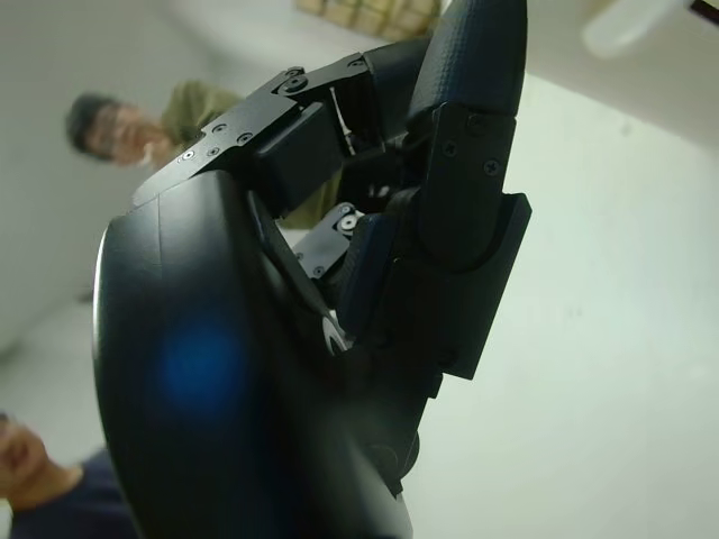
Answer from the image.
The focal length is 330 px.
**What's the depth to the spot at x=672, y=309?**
176 mm.

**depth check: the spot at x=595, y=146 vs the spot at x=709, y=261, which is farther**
The spot at x=595, y=146.

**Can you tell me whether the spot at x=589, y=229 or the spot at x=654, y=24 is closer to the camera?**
The spot at x=654, y=24.

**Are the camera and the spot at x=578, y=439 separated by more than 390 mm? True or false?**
False.

